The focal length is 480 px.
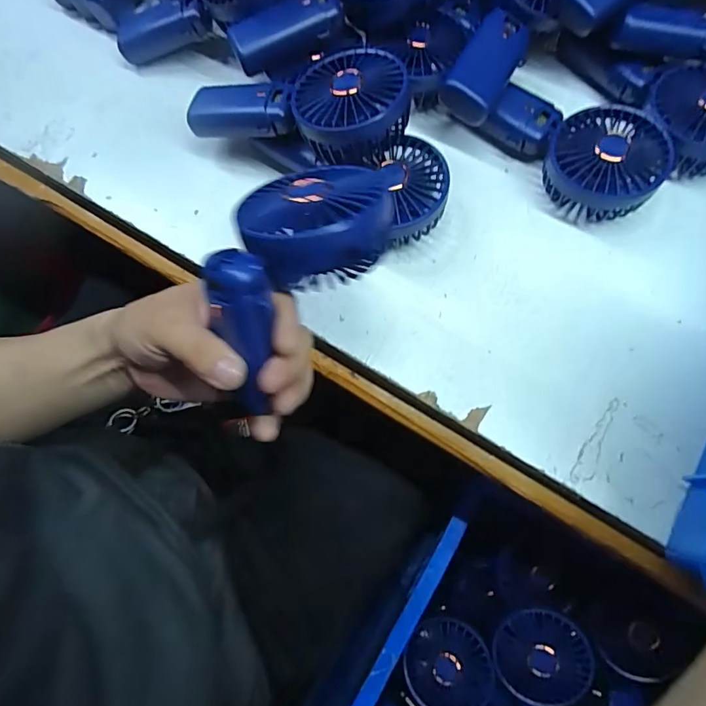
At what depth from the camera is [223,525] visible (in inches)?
17.71

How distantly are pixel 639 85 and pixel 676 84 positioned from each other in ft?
0.085

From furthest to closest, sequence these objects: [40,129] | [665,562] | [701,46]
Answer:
[40,129] → [701,46] → [665,562]

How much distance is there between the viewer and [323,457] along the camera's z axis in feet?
1.735

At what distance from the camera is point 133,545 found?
352 mm

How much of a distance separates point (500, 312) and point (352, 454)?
244 millimetres

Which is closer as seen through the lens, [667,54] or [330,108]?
[330,108]

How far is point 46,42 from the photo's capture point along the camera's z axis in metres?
0.497

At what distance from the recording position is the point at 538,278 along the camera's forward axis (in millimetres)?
392

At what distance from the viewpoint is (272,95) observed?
0.378 meters

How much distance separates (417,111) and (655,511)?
374 millimetres

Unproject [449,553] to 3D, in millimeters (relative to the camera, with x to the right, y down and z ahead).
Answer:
(101, 209, 506)

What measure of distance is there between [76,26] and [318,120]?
1.158 feet

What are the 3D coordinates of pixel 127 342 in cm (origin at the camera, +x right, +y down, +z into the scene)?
(-13.1, -0.6, 27.5)

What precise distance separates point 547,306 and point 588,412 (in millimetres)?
88

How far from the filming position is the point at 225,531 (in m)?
0.447

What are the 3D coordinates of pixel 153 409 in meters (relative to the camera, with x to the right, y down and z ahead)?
(-0.213, 0.060, 0.505)

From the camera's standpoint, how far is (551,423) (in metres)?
0.358

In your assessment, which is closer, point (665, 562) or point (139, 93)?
point (665, 562)

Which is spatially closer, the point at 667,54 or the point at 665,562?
the point at 665,562

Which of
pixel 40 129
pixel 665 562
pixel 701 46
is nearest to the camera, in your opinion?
pixel 665 562

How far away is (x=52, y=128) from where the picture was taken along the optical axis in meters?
0.453

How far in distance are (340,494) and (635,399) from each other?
0.952 ft
